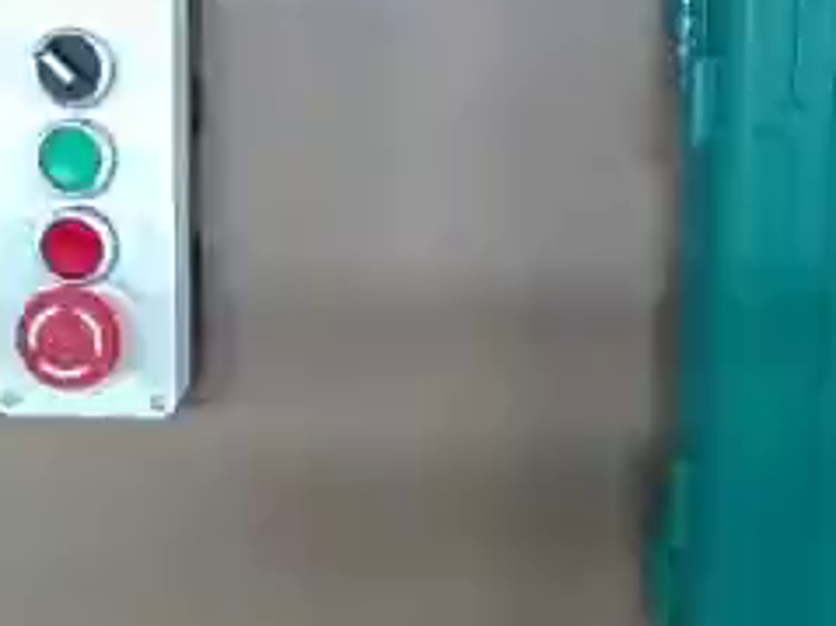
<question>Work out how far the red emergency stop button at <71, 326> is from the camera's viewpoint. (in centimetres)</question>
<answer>about 50.2 centimetres</answer>
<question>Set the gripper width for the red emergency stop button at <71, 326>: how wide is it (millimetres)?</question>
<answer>about 37 millimetres</answer>
